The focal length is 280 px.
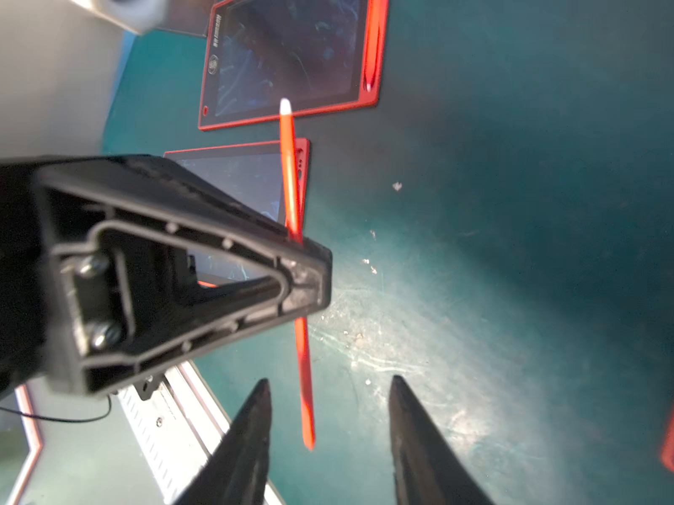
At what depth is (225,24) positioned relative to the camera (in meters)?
0.314

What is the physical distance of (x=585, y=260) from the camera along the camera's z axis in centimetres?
16.8

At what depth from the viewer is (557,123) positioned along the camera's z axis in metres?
0.175

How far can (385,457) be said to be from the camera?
214 mm

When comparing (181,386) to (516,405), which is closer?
(516,405)

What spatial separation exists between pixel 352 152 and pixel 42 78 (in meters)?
0.464

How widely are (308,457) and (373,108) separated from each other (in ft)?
0.899

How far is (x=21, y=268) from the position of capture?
0.070 meters

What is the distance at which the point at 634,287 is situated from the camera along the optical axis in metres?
0.159

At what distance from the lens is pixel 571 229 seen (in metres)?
0.171

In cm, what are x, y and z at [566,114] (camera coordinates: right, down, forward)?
(13.8, -7.8, 17.3)

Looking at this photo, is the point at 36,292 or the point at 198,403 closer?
the point at 36,292

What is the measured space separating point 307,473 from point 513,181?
0.851ft

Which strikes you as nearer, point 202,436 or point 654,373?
point 654,373

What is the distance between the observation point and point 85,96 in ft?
1.326

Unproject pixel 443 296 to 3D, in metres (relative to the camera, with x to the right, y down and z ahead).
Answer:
(0.073, 0.028, 0.200)

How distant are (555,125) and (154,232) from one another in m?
0.220
